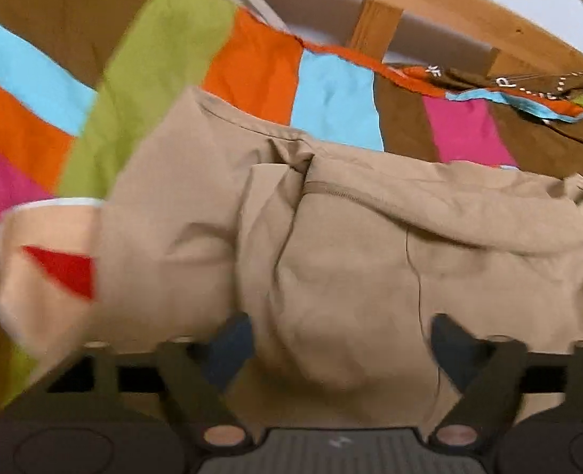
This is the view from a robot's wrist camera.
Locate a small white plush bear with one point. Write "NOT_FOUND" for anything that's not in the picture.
NOT_FOUND
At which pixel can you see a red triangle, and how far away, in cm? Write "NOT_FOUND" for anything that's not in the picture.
(48, 270), 20.2 centimeters
